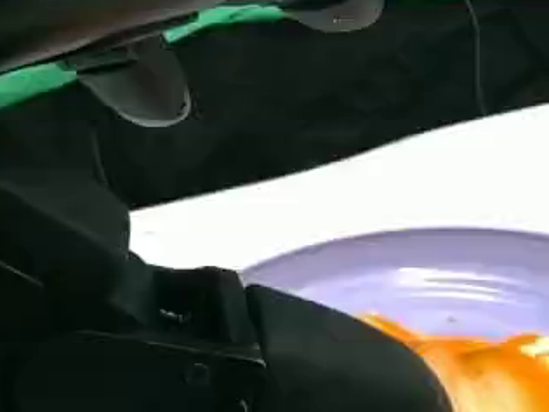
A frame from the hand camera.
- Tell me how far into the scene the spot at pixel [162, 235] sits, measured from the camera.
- about 0.445 m
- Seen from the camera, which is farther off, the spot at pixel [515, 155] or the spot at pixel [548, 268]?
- the spot at pixel [515, 155]
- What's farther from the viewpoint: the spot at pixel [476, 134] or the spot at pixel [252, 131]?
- the spot at pixel [252, 131]
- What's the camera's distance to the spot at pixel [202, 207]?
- about 0.482 m
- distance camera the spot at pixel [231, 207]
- about 0.469 m
